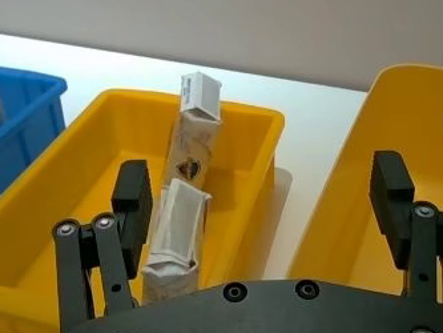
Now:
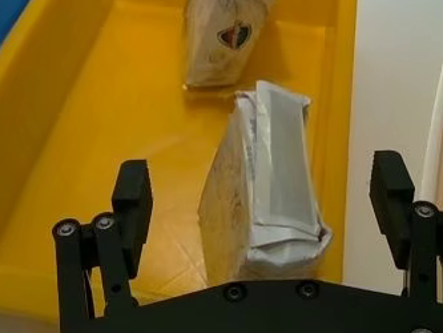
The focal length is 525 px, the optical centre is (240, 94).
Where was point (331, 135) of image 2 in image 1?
[234, 228]
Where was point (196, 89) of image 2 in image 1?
hidden
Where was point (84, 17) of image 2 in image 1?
[93, 157]
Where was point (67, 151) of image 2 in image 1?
hidden
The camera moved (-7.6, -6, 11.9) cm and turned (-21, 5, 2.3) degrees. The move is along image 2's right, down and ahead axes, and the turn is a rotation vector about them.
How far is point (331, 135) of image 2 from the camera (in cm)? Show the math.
Same point in image 1: (234, 228)
Lens distortion: small
Without the rotation = (234, 228) rotated by (21, -5, -2.3) degrees = (190, 34)
Disparity in x = 190 - 331 = -141 px
Pixels from centre = 190 - 240 = -50 px
Depth = (focal length * move right - pixels from centre * move ahead) / disparity = (525 * (-7.6) - (-50) * 11.9) / (-141) = (-3990 - (-595)) / (-141) = -3395 / (-141) = 24.1 cm
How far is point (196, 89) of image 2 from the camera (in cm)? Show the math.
Same point in image 1: hidden, so can't triangulate
Estimated depth: about 33.3 cm
